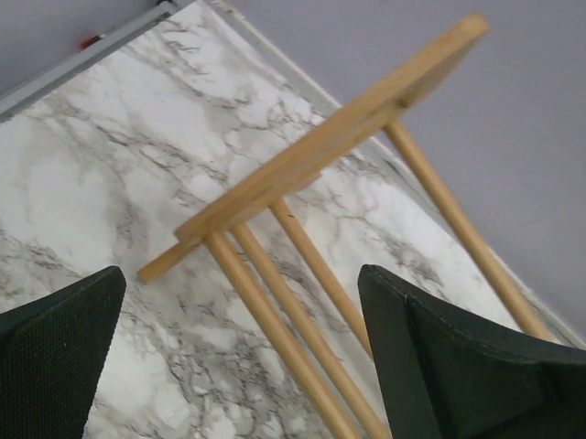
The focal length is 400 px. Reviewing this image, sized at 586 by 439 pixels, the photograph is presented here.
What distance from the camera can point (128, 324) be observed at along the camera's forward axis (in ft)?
0.973

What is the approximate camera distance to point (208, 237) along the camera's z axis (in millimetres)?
255

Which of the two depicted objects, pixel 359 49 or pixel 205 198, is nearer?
pixel 205 198

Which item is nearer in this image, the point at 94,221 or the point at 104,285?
the point at 104,285

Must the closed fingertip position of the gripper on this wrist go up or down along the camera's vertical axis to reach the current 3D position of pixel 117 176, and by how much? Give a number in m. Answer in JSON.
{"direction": "up", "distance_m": 0.058}

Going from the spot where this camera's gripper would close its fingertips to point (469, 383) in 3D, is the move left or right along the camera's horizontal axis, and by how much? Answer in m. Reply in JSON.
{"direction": "right", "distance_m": 0.053}

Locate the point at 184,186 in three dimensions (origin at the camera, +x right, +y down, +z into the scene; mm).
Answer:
(-101, -31, 361)

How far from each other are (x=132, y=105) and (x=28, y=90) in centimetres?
8.6

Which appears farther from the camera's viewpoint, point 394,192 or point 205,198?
point 394,192

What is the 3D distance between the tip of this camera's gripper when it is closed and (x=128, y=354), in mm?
194

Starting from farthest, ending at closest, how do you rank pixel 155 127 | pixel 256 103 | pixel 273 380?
1. pixel 256 103
2. pixel 155 127
3. pixel 273 380

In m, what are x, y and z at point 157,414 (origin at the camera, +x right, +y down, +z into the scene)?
(-0.102, 0.146, 0.285)

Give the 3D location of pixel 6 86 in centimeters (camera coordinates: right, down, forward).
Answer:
(-24.2, -11.3, 31.4)

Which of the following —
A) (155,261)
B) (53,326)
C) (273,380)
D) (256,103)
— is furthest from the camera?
(256,103)

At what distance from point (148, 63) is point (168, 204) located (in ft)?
0.500

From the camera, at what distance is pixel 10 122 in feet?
0.992

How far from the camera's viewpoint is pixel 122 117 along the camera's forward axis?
1.159 feet

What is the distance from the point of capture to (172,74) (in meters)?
0.397

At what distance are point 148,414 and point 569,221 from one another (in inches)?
19.22

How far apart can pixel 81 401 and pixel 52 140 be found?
0.276 meters

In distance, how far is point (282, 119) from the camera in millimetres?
450

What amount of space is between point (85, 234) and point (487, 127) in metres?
0.418

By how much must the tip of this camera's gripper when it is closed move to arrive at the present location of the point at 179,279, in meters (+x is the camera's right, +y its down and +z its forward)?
(-0.077, 0.030, 0.181)

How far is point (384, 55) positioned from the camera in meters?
0.445

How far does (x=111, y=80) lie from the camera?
0.361 metres

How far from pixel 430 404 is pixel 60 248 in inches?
11.38

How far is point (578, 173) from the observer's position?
0.435 meters
